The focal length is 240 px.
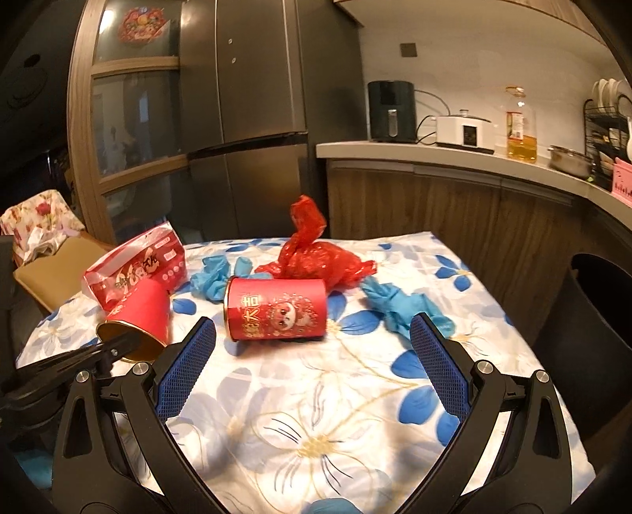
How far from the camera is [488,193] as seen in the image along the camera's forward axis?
57.0cm

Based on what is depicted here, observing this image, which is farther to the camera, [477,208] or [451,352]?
[477,208]

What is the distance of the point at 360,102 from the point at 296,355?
1237 mm

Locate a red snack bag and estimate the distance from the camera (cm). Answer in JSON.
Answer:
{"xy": [136, 268], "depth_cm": 25.5}

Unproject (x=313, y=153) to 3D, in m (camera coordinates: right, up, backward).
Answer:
(0.001, 0.341, -0.790)

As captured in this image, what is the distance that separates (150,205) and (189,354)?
48.91 inches

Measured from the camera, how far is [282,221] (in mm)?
880

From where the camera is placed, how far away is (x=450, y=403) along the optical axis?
2.51 inches

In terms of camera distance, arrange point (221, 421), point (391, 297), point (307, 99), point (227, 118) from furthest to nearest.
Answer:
point (227, 118)
point (307, 99)
point (391, 297)
point (221, 421)

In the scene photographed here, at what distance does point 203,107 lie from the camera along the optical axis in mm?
839

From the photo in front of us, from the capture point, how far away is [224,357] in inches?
7.75

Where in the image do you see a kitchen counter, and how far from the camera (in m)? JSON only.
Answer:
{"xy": [434, 154], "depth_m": 0.606}

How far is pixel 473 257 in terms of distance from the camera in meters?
0.67

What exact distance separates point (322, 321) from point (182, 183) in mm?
1261

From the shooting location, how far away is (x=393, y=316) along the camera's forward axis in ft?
0.68

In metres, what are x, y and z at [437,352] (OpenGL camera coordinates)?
(0.050, -0.040, -0.081)

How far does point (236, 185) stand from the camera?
0.92 metres

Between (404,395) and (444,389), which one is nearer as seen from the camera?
(444,389)

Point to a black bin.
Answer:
[588,316]

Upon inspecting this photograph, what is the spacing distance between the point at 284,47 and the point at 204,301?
0.77 metres

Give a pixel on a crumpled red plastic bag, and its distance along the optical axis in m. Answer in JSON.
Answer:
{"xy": [316, 256], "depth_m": 0.260}
